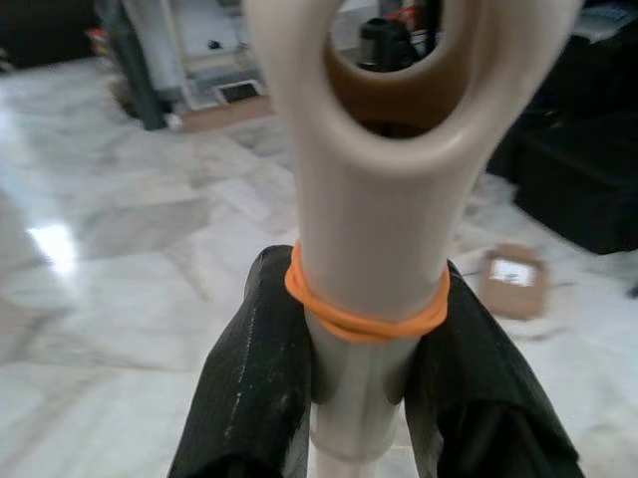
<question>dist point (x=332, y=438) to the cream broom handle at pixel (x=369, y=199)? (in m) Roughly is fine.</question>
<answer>0.06</answer>
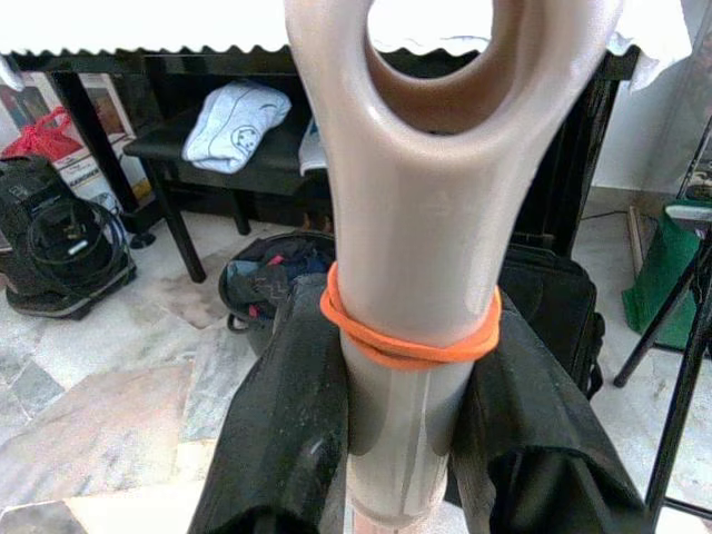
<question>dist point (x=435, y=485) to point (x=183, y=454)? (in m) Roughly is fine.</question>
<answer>1.01</answer>
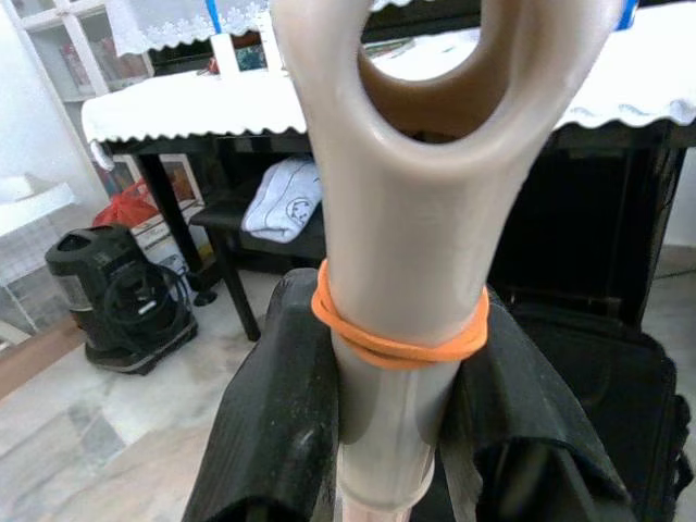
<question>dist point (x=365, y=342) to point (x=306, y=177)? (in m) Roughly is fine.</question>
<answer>0.97</answer>
